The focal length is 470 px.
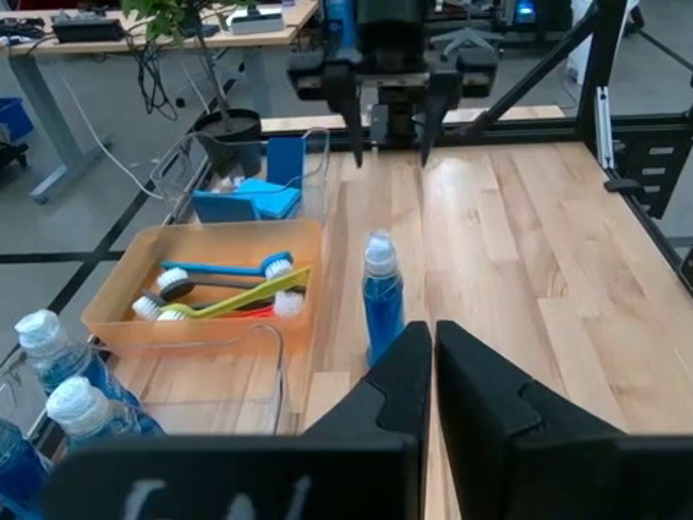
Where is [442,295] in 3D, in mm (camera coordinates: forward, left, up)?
(603, -126, -46)

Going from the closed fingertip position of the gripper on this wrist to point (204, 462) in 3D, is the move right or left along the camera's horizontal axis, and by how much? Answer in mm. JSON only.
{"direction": "left", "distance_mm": 31}

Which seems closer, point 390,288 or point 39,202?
point 390,288

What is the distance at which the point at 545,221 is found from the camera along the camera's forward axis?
702 mm

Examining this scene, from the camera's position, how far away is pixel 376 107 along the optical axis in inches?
39.51

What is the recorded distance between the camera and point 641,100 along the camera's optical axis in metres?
3.004

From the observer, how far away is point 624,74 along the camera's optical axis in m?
3.374

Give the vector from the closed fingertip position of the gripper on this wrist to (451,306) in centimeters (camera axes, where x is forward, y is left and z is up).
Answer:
(47.7, -11.3, -4.0)

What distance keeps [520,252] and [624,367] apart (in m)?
0.221

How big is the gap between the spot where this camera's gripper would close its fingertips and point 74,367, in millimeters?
404

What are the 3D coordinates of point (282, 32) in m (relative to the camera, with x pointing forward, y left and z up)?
(2.021, 0.268, 0.966)

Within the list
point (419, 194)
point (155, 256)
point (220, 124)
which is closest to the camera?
point (155, 256)

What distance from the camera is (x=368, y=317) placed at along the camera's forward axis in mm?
468

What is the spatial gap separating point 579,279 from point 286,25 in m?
1.933

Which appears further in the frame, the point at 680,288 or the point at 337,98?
the point at 680,288

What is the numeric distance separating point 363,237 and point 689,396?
0.460 meters

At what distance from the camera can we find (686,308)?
0.534m

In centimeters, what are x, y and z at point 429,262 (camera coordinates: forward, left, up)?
(65.8, -11.9, -0.3)

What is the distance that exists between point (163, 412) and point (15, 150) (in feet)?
10.174

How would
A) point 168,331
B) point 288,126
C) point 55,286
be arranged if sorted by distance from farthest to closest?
1. point 55,286
2. point 288,126
3. point 168,331

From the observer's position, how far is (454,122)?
0.971 metres

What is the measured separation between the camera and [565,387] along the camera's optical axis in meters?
0.474

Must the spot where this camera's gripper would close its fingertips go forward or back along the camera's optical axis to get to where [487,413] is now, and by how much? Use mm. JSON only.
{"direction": "back", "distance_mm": 43}

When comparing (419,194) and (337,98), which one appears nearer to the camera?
(337,98)

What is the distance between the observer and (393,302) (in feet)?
1.484

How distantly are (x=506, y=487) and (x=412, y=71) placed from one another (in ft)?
1.318

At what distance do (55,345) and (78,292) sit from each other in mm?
1859
